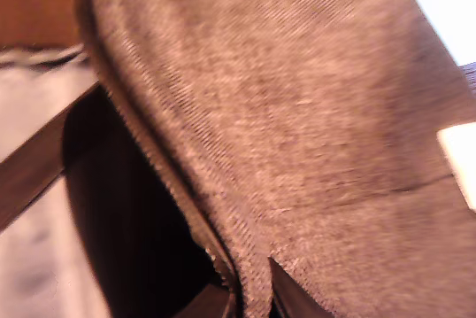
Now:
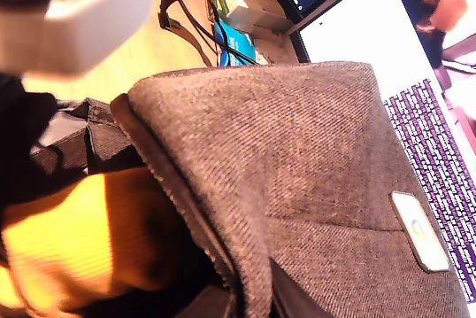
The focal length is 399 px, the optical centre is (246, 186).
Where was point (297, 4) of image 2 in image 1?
out of view
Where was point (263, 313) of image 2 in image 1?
moved
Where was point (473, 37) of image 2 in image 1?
out of view
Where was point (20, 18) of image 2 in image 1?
out of view
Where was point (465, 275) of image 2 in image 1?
out of view
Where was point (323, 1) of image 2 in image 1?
out of view
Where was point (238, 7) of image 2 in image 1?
out of view
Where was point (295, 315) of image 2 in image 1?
on the gripper
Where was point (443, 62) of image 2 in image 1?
out of view
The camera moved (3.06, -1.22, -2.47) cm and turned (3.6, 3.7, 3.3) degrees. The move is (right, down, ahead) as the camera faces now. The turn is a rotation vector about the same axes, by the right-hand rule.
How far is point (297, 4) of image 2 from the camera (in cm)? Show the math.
Match in image 1: out of view, so can't triangulate
Depth by eye ≈ 58.6 cm
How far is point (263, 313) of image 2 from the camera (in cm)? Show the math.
Match in image 1: it moved, so can't triangulate
Depth by eye ≈ 9.9 cm
